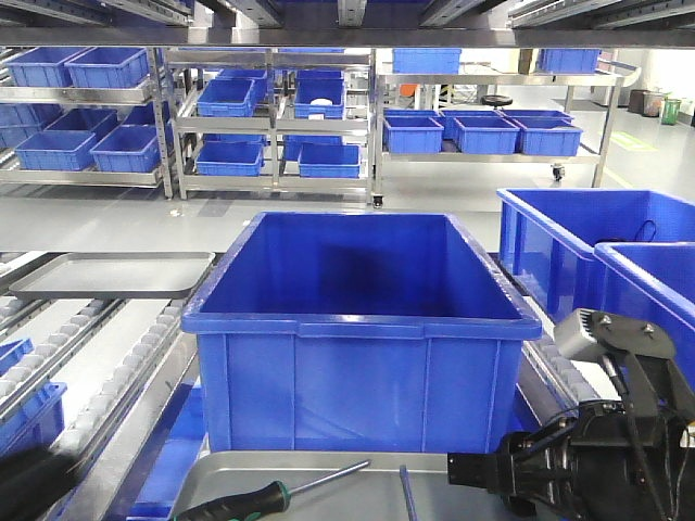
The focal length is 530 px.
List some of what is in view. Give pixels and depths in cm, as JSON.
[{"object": "large blue bin", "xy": [319, 331], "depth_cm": 51.0}]
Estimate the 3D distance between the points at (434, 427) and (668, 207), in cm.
82.7
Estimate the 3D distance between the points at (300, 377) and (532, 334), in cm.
23.4
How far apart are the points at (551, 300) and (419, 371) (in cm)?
47.1
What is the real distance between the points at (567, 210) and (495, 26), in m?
0.432
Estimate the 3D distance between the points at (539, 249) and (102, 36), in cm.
90.1
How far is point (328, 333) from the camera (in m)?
0.510
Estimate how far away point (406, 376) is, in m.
0.547
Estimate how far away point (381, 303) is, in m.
0.985
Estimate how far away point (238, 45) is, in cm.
101.1
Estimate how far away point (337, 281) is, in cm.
98.5
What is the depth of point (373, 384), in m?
0.549
